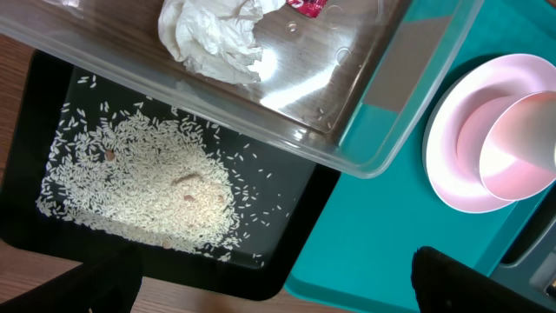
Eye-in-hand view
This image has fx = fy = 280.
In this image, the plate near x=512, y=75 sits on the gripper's right.
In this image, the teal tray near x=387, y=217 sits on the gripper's right.
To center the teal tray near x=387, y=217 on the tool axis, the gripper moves 13.5 centimetres right and 15.0 centimetres down.
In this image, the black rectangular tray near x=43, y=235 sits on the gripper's left.
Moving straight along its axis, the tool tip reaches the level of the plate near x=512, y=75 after 24.5 centimetres.
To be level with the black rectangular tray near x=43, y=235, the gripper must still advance 14.3 centimetres.
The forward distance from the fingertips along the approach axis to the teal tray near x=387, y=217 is 21.2 centimetres.
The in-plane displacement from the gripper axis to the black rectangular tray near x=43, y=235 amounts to 23.2 centimetres left and 11.8 centimetres down.
